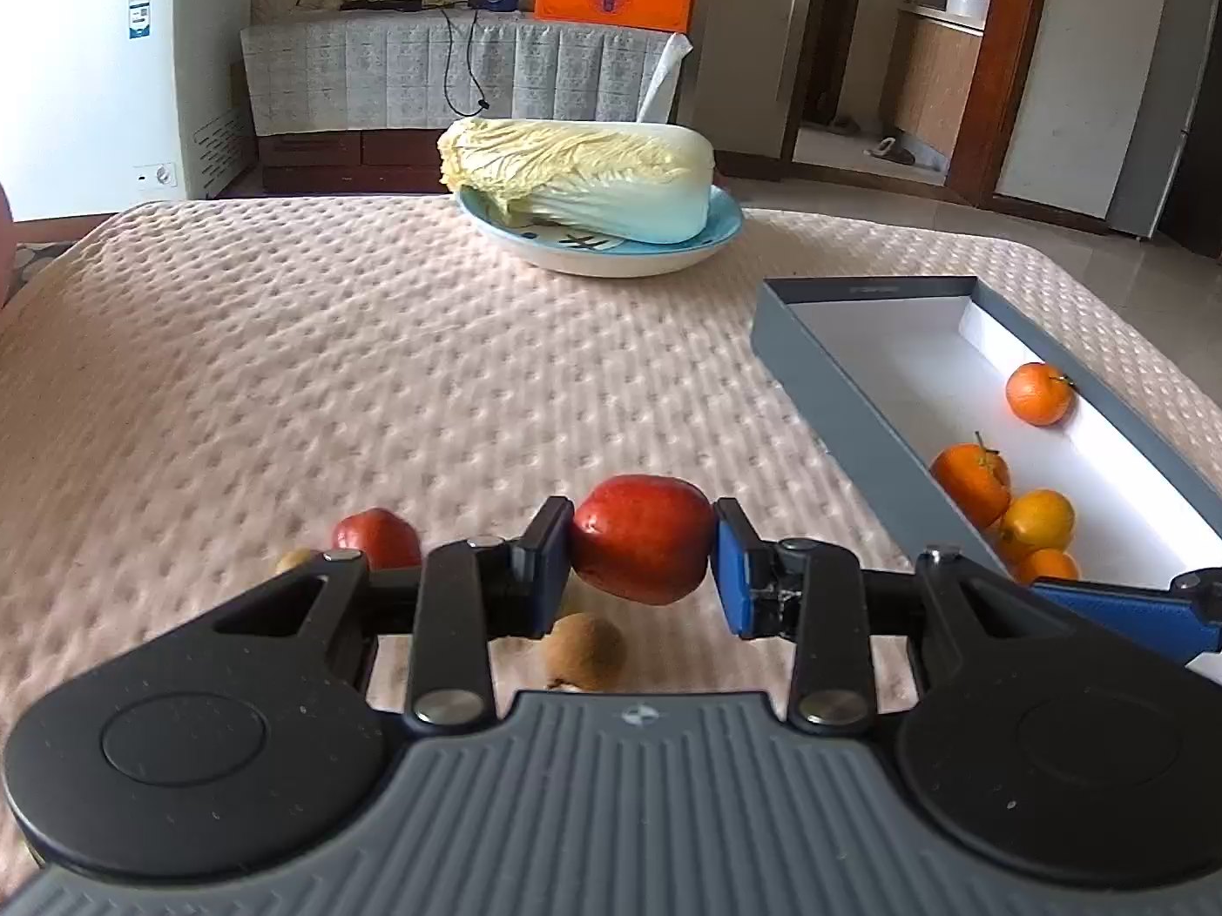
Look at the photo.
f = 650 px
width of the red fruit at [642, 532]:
0.030 m.
